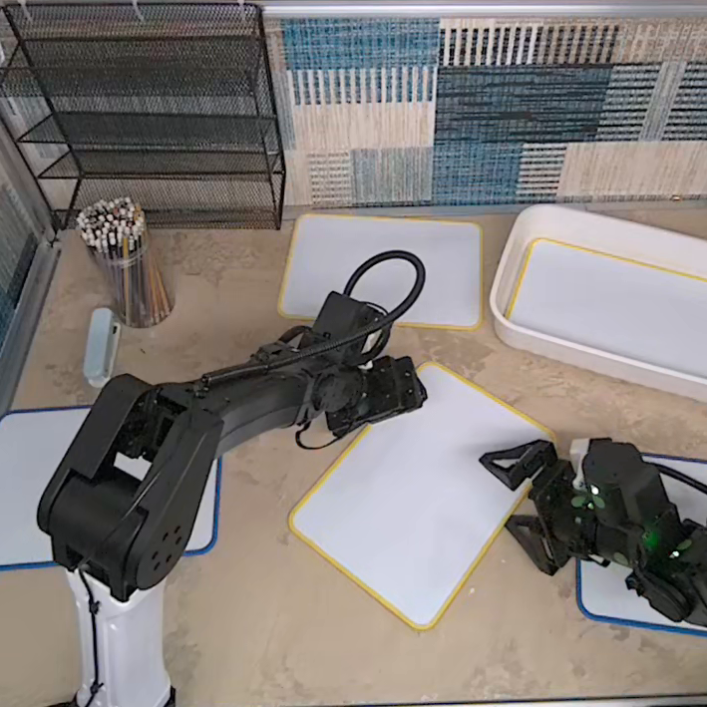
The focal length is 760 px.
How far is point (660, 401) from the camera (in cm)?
100.0
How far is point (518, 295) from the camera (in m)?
1.114
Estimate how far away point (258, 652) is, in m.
0.819
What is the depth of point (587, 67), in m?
1.085
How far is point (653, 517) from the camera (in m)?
0.693
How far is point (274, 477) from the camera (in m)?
0.942
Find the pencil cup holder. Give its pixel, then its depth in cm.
(113, 229), 95.9 cm
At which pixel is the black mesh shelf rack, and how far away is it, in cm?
(166, 107), 111.5 cm
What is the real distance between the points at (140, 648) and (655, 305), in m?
0.819
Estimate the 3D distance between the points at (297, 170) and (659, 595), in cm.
80.4
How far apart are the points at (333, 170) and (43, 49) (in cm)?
44.5
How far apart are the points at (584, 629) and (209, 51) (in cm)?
86.3
